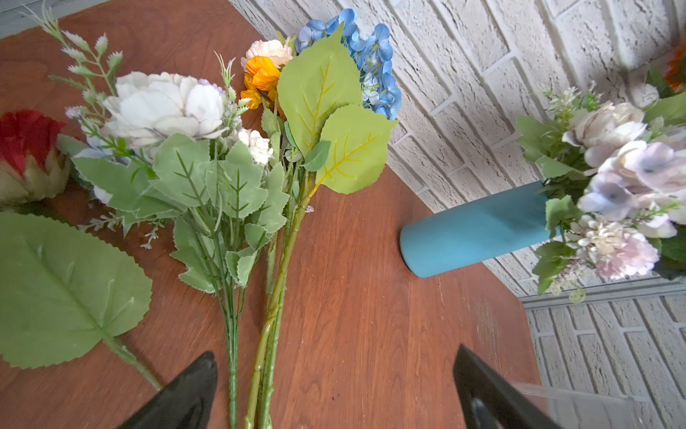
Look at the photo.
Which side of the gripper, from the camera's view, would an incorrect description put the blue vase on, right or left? Left.
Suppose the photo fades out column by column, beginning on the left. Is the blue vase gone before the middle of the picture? No.
